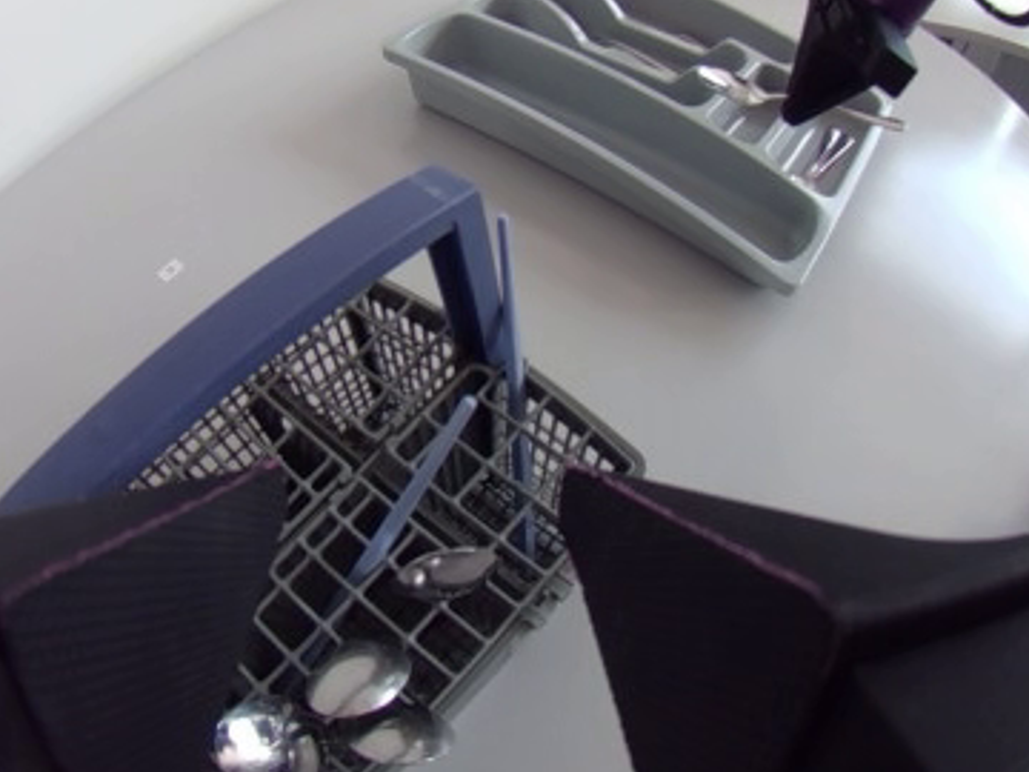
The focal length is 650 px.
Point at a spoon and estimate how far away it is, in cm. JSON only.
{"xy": [441, 576], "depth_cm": 15.9}
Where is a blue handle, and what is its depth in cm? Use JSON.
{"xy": [424, 218], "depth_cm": 15.1}
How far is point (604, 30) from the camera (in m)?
0.55
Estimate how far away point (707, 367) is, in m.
0.35
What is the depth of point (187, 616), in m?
0.07
